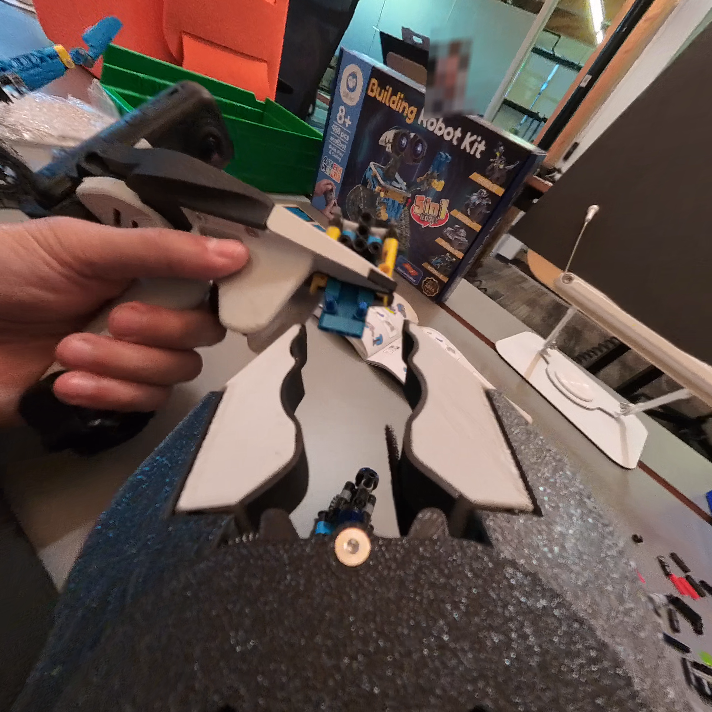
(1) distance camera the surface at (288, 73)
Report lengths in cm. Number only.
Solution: 100.6
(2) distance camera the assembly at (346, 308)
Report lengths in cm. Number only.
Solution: 15.1
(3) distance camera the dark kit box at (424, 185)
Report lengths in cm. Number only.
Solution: 42.4
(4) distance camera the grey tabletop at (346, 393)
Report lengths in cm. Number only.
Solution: 28.2
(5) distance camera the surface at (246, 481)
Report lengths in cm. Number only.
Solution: 6.6
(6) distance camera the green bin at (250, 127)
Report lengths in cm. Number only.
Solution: 43.3
